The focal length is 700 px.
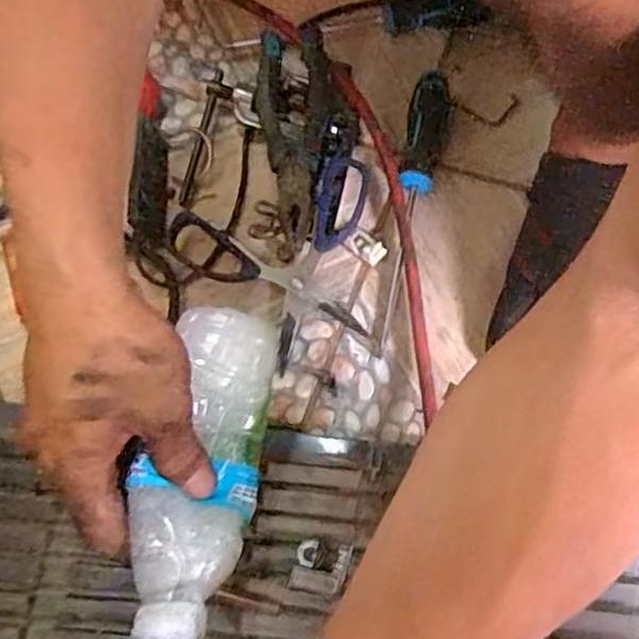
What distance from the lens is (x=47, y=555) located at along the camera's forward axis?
47.3 centimetres

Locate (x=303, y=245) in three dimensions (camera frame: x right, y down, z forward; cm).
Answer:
(-0.8, -5.7, 54.4)

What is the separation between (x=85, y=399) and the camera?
12.59 inches

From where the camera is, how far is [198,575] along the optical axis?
1.134 ft

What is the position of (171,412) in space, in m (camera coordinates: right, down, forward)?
(-0.065, 0.043, 0.341)

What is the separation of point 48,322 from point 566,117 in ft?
1.173

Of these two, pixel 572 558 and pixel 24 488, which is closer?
pixel 572 558

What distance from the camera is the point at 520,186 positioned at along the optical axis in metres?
0.564

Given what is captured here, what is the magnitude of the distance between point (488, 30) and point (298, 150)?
21.9 cm

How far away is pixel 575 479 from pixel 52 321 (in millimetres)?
229

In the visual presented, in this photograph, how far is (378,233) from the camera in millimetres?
564

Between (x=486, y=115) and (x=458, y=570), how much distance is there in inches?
17.42

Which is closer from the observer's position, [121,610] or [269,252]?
[121,610]

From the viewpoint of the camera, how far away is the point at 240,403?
0.398m

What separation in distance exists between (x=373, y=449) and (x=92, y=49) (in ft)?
0.955

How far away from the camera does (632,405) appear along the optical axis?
23.9 centimetres

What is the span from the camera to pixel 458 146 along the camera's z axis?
1.938 ft

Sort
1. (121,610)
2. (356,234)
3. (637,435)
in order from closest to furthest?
(637,435)
(121,610)
(356,234)

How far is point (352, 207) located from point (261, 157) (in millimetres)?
92

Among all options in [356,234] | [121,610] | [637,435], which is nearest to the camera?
[637,435]

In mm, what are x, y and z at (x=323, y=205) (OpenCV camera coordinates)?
(7, -91, 557)

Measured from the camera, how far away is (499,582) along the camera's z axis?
10.01 inches

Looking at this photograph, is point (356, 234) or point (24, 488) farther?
point (356, 234)
